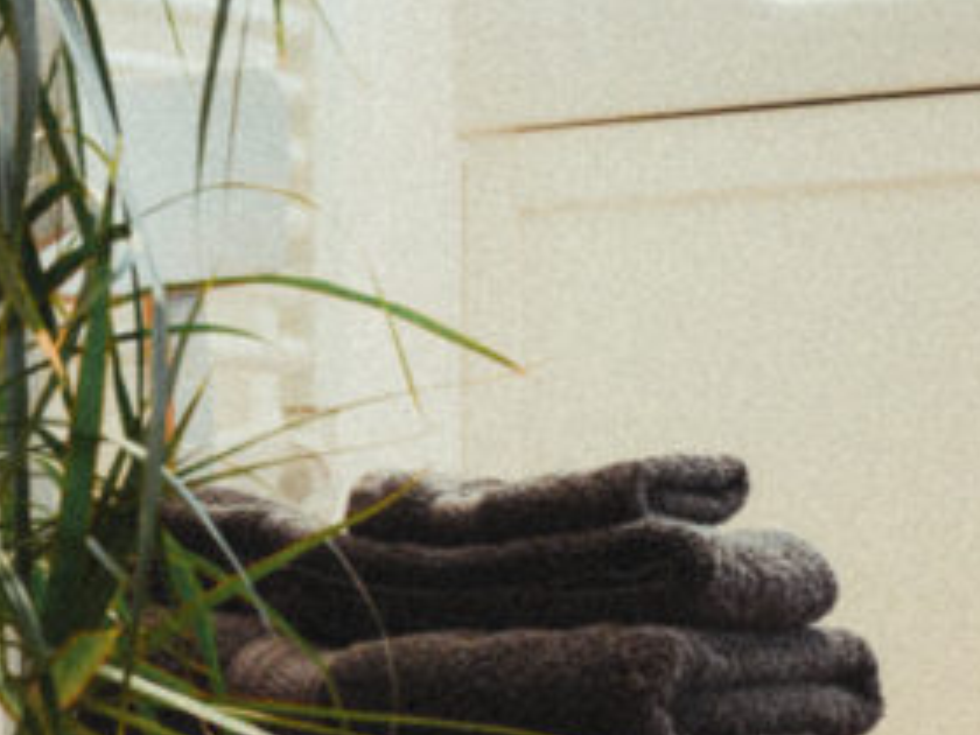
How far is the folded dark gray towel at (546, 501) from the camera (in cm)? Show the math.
Edges: (345, 517), (749, 488)
Physical size ~ 20.5 cm
Size in the image = sqrt((749 - 345)**2 + (517 - 488)**2) = 405 px
Focal length ~ 3280 px
Depth = focal length * physical size / size in the image = 3280 * 20.5 / 405 = 166.0 cm
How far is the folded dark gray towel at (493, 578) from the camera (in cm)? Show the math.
Edges: (250, 570), (836, 595)
Physical size ~ 29.8 cm
Size in the image = sqrt((836 - 250)**2 + (595 - 570)**2) = 587 px
Depth = focal length * physical size / size in the image = 3280 * 29.8 / 587 = 166.5 cm
